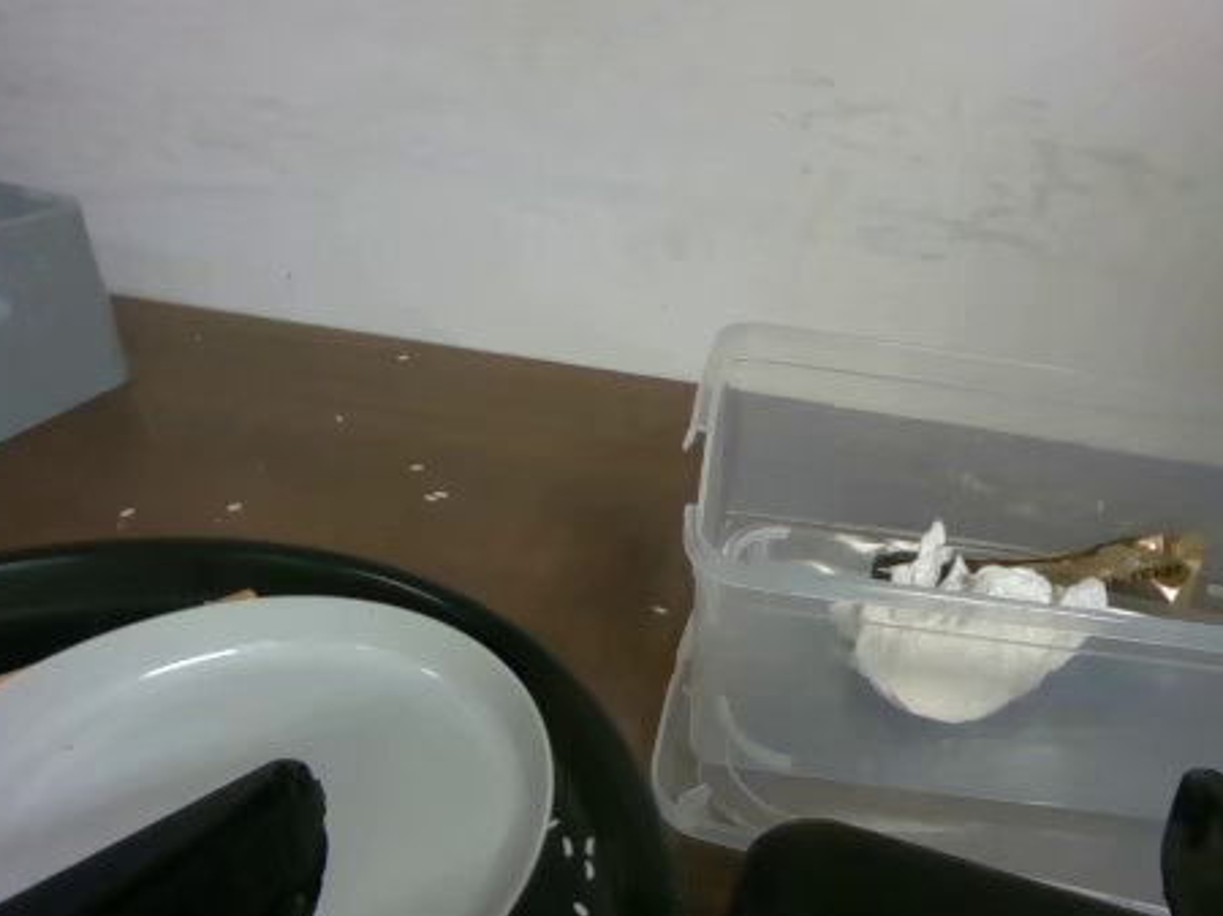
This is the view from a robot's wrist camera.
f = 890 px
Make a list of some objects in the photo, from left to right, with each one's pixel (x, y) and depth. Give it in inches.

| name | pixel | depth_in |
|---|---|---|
| crumpled white tissue | [966, 667] | 11.0 |
| gold wrapper | [1159, 566] | 17.1 |

